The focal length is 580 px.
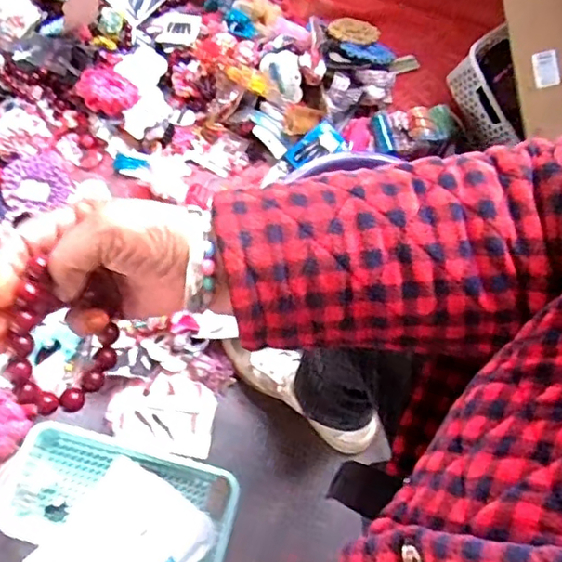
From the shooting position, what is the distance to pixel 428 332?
33.4 cm

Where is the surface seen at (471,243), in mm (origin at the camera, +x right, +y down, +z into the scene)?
(103, -21, 315)

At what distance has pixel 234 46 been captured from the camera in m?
0.939

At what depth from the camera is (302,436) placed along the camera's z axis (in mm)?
798

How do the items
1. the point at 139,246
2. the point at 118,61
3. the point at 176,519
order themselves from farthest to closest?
the point at 118,61, the point at 176,519, the point at 139,246

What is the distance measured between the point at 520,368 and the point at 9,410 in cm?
66.6

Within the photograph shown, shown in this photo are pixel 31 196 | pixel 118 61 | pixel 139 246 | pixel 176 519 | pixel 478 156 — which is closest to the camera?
pixel 139 246

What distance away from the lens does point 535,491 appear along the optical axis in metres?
0.222

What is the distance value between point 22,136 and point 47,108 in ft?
0.223

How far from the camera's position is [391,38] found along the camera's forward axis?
1.056 metres

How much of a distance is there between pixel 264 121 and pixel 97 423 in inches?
20.27

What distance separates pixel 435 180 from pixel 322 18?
2.926ft

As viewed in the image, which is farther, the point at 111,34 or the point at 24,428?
the point at 111,34

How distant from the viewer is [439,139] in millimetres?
959

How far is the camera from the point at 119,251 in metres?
0.308

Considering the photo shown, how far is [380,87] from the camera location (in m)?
0.946

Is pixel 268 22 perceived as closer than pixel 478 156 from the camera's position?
No

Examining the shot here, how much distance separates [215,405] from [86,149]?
18.23 inches

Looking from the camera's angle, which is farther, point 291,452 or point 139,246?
point 291,452

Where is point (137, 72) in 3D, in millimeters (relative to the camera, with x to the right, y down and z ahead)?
(-248, -358, 961)

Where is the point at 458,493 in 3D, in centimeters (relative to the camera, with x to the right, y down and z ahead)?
(7.5, 9.0, 25.7)

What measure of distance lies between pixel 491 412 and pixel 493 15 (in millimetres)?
1108

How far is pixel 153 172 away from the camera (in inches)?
36.09
